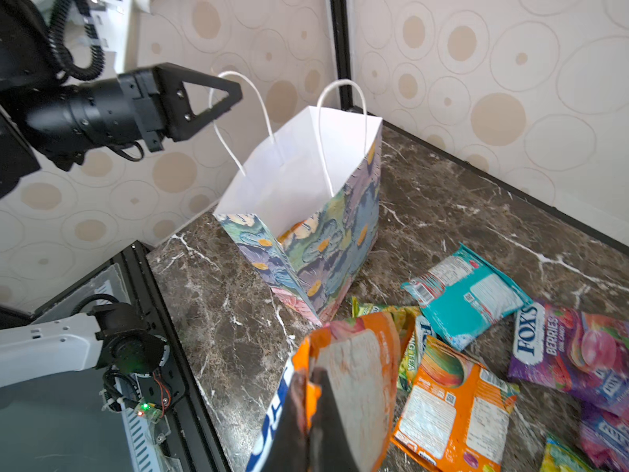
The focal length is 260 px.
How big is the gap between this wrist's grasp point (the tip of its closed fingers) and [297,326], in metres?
0.416

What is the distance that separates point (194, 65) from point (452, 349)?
699 mm

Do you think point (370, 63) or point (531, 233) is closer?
point (531, 233)

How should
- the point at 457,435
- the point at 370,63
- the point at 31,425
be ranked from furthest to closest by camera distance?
the point at 370,63 → the point at 31,425 → the point at 457,435

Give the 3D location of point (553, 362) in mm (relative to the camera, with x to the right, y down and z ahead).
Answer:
(329, 163, 370)

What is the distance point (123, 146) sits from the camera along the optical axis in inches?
11.19

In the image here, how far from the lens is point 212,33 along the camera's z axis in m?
0.544

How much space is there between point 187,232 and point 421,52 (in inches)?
26.83

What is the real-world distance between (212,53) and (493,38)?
0.548 metres

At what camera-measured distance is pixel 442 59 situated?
562 millimetres

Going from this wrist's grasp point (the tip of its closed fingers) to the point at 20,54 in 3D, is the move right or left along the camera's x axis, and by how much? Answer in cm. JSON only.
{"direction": "left", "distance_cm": 23.4}

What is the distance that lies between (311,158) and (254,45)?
37.4cm

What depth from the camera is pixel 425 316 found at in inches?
17.49

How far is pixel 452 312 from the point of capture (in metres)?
0.427

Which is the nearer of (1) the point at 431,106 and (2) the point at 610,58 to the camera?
(2) the point at 610,58

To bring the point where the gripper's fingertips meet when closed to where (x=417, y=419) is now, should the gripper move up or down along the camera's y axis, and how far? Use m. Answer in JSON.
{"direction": "down", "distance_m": 0.185}

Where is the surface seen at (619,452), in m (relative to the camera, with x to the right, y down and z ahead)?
(0.358, 0.238, 0.318)

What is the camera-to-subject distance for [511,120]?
0.526 meters

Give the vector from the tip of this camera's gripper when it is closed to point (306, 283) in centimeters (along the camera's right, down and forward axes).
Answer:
(-0.8, 0.6, 23.9)

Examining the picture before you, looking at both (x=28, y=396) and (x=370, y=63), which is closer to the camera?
(x=28, y=396)

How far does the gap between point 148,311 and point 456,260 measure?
2.060 feet

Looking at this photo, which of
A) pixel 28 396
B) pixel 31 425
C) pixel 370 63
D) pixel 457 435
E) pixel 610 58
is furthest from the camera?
pixel 370 63

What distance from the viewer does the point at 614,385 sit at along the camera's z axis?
33.5 cm

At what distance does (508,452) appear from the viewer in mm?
358

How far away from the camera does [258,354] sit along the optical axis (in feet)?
1.580

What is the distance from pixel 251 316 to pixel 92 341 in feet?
0.804

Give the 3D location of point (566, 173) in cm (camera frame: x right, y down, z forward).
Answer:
(47.4, -11.1, 50.4)
